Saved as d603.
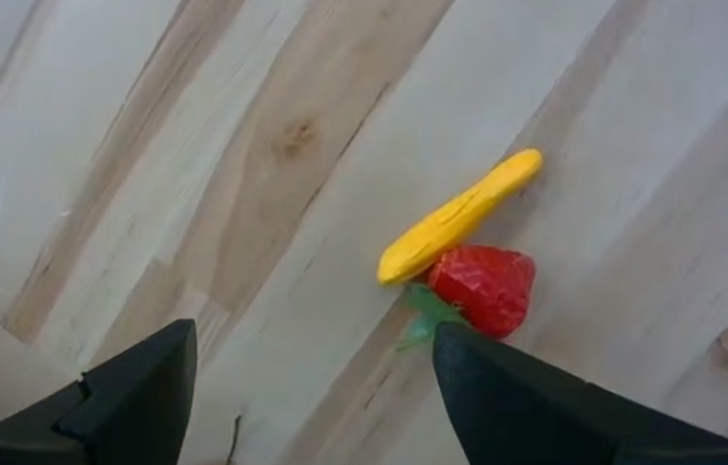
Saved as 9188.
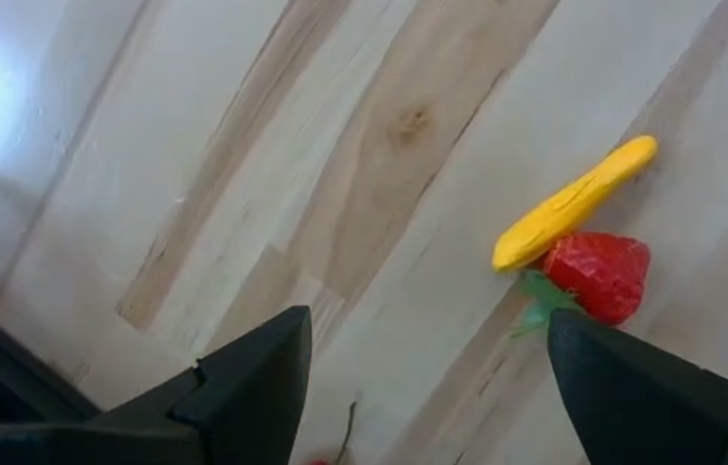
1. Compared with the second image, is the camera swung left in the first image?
no
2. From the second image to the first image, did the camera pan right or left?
right
